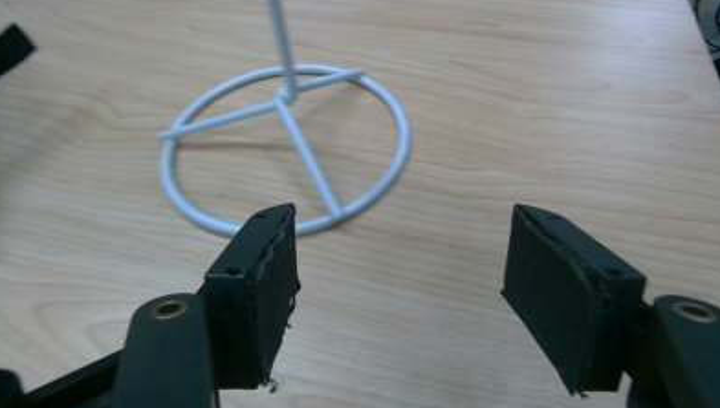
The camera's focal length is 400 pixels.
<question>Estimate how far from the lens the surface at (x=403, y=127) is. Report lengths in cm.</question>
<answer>21.6cm.</answer>
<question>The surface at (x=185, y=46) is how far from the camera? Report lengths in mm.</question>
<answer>297mm.</answer>
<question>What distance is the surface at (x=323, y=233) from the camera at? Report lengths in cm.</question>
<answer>18.0cm.</answer>
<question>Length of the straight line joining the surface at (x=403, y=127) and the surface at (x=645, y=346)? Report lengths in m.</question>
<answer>0.166m.</answer>
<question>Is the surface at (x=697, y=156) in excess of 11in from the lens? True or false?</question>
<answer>False.</answer>
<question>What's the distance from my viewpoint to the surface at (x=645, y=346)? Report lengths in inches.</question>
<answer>2.6in.</answer>
